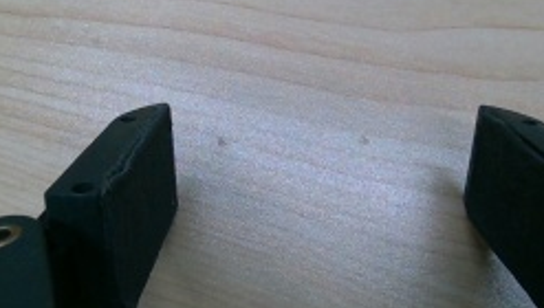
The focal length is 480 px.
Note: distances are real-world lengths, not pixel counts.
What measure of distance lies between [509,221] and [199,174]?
0.064 m

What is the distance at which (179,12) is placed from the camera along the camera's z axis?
0.130 m

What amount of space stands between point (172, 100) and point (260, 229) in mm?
39

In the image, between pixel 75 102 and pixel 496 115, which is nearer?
pixel 496 115

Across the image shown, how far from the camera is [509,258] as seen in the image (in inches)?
3.09

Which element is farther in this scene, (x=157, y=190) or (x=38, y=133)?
(x=38, y=133)

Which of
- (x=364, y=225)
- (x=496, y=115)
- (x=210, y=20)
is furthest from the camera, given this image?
(x=210, y=20)

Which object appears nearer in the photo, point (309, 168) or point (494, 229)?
point (494, 229)

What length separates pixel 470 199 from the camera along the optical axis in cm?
10.2

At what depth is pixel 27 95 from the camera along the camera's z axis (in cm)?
11.9

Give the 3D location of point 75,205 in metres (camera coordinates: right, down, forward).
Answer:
(-0.026, 0.007, 0.064)

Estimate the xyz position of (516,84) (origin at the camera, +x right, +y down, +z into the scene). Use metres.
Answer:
(0.061, -0.017, 0.118)

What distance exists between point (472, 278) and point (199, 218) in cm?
5.8

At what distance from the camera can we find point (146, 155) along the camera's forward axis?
79 mm

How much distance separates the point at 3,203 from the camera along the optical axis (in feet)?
0.352

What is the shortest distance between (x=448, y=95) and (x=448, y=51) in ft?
0.045

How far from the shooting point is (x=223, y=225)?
0.341 ft

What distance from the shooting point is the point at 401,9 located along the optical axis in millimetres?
129

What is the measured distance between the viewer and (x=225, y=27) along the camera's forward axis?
12.7cm

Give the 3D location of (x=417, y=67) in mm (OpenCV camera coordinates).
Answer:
(37, -22, 121)

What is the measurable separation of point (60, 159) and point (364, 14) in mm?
85

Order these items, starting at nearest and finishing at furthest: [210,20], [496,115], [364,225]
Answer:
[496,115], [364,225], [210,20]

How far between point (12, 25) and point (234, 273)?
0.091 meters
